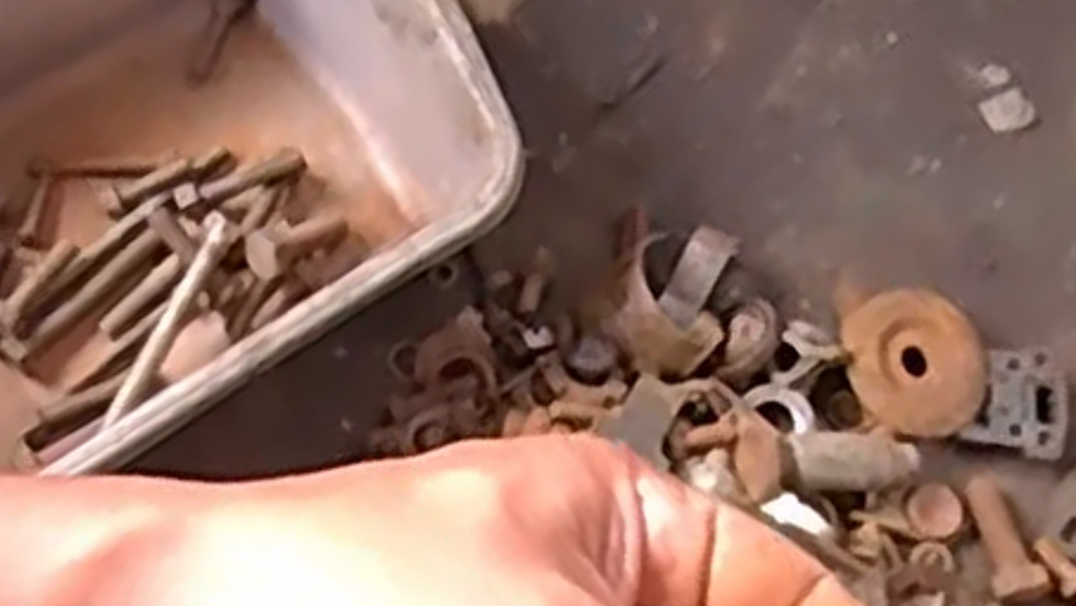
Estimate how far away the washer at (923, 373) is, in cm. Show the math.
Opposite edges: (915, 288), (915, 441)
True span ≈ 7.5 cm
Span in the image = 441 - 288 = 153 px
Focal length ≈ 1510 px
Distance from the camera = focal length * true span / span in the image = 1510 * 7.5 / 153 = 74.0 cm
